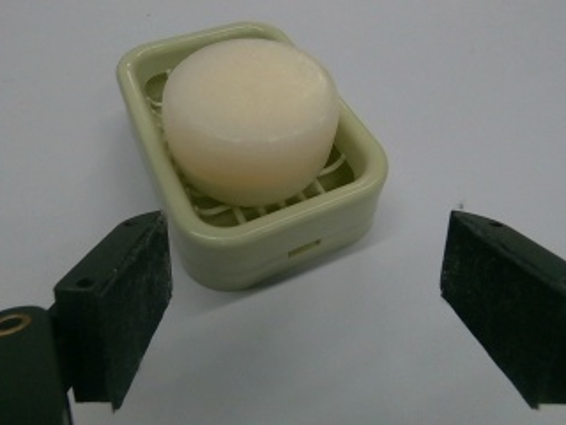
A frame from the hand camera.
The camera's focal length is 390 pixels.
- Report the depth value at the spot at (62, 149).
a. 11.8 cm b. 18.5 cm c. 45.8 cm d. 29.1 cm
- b
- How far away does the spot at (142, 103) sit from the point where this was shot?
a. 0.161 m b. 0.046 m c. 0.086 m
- a
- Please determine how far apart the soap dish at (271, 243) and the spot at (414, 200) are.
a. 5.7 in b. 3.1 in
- b
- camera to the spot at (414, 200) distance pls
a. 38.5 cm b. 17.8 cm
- b
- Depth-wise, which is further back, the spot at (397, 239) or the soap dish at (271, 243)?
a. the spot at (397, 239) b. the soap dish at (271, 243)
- a
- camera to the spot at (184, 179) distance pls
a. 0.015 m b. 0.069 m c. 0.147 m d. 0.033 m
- c
